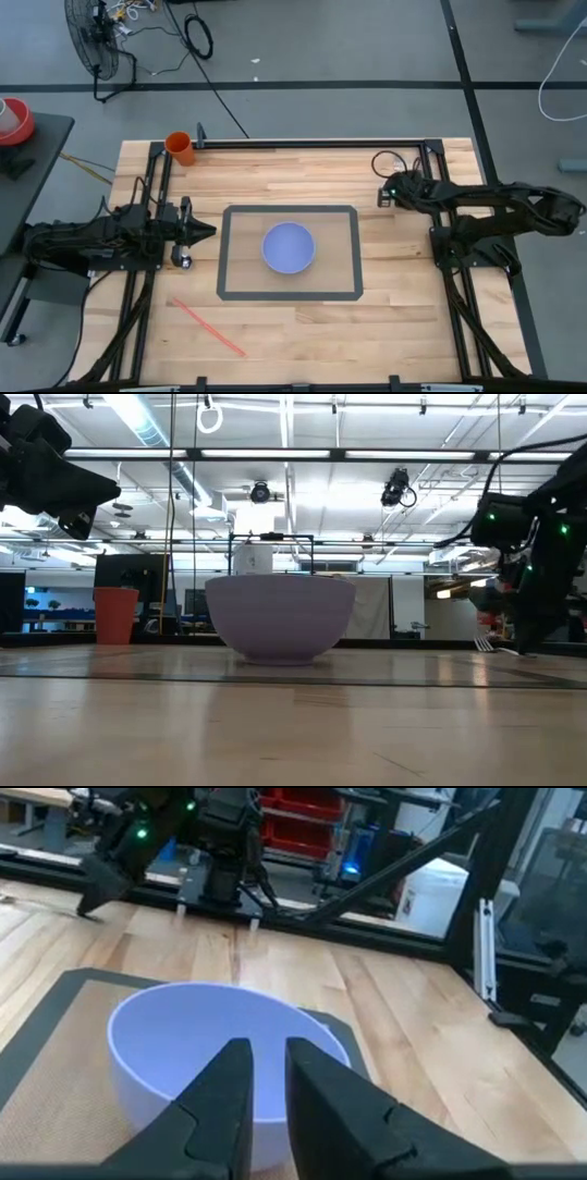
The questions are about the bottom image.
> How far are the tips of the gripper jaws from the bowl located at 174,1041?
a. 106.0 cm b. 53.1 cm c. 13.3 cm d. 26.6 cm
d
